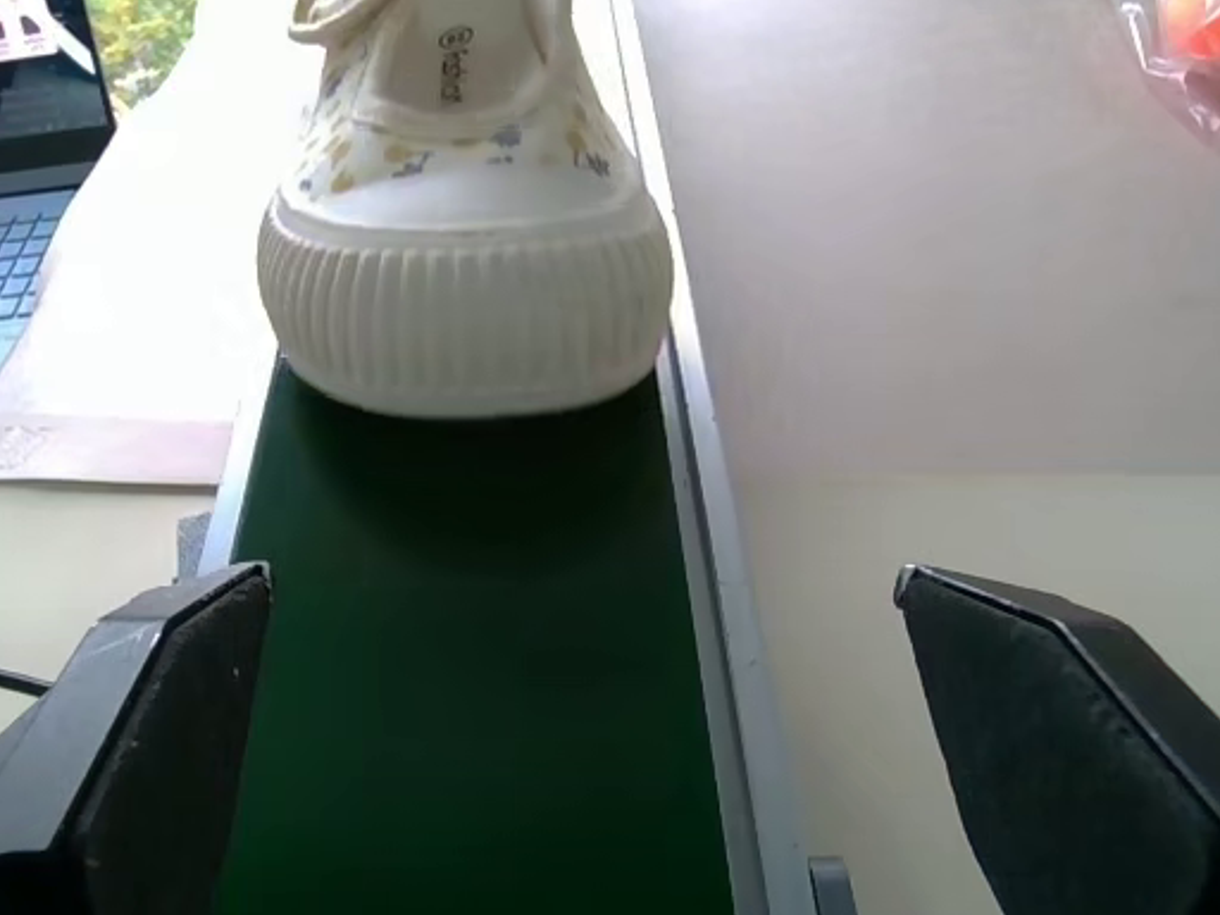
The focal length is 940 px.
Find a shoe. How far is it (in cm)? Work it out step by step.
Location: (463, 203)
Edge pixels: (272, 197), (651, 197)
Apparent size = 651 - 272 = 379 px
Actual size: about 8.0 cm
Distance = focal length * actual size / apparent size = 940 * 8.0 / 379 = 19.8 cm
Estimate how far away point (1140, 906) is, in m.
0.065
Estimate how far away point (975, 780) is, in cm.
8.7
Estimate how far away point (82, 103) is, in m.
0.421
